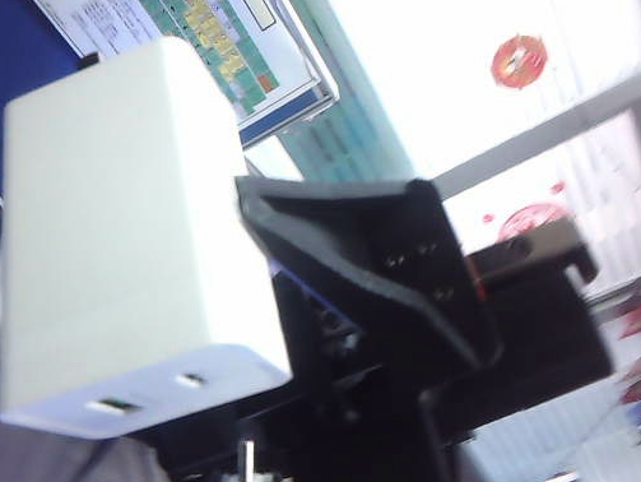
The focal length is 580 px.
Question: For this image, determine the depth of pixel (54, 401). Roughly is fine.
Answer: About 9 centimeters from the camera.

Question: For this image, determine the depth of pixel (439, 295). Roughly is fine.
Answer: About 16 centimeters from the camera.

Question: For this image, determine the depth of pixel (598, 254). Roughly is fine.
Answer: About 220 centimeters from the camera.

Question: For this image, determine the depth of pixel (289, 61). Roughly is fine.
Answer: About 61 centimeters from the camera.

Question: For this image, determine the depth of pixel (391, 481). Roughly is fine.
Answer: About 17 centimeters from the camera.

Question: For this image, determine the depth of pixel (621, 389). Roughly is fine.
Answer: About 248 centimeters from the camera.

